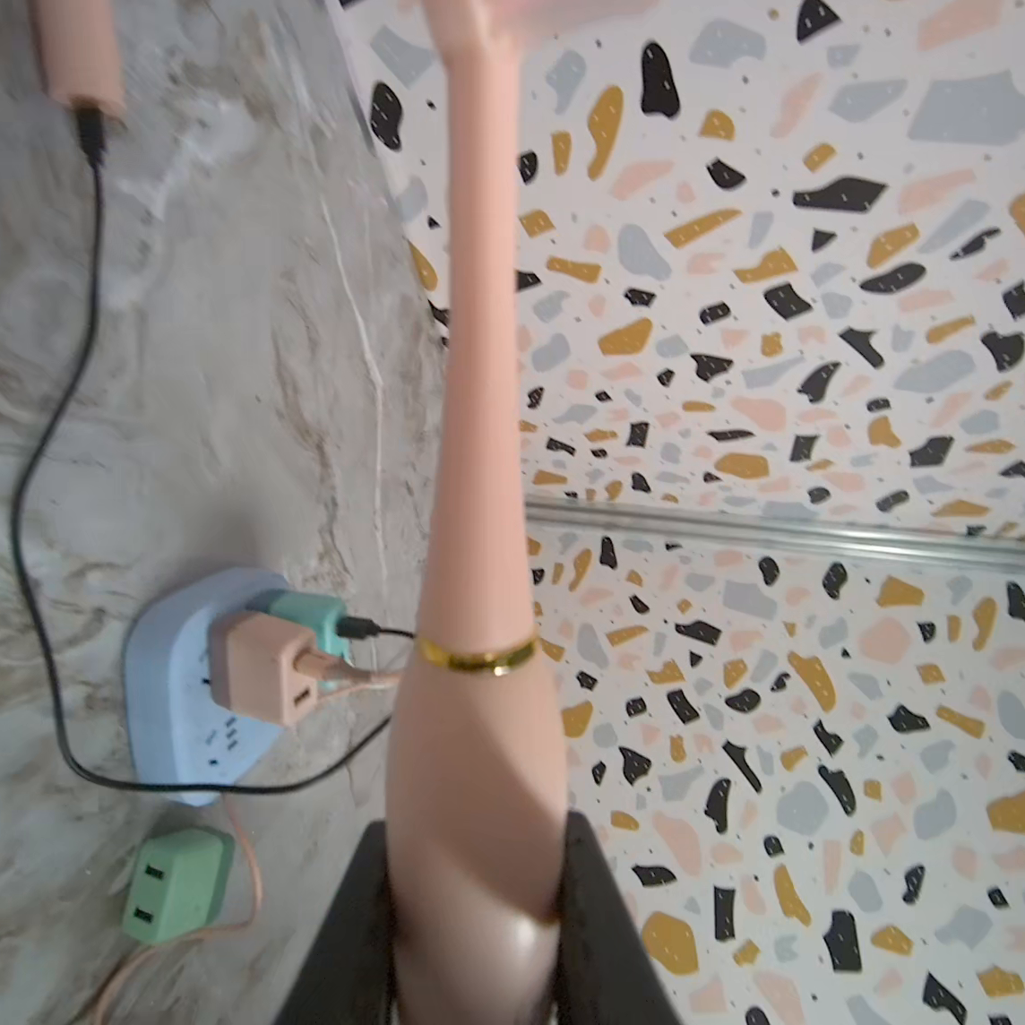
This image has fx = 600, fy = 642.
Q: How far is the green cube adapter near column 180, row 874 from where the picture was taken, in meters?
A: 0.294 m.
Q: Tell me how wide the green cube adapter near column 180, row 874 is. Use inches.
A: 1.9 in.
